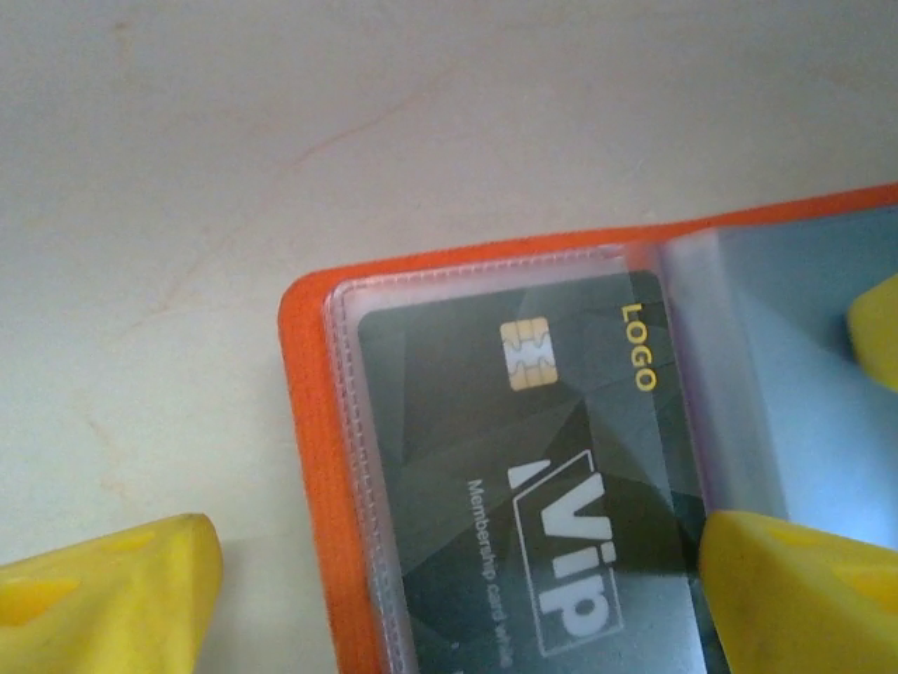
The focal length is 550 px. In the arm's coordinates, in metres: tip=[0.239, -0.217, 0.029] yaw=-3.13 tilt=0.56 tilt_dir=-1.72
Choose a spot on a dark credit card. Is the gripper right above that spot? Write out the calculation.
Dark credit card: pixel (547, 511)
Going straight down, the gripper lands at: (458, 541)
Gap right in the picture ≈ 0.013 m
Gap up in the picture ≈ 0.007 m
Picture right, in the arm's axes = (cos(yaw), sin(yaw)) = (cos(-3.13), sin(-3.13)) = (-1.000, -0.012)
Picture up, in the arm's axes = (-sin(yaw), cos(yaw)) = (0.012, -1.000)
Move = gap right × picture right + gap up × picture up = 0.013 × (-1.000, -0.012) + 0.007 × (0.012, -1.000) = (-0.013, -0.007) m
New position = tip + move = (0.239, -0.217) + (-0.013, -0.007) = (0.226, -0.224) m
Length of the move = √((-0.013)² + (-0.007)²) = 0.015 m
Lined up (within 0.02 m)? 0.015 < 0.02, so yes
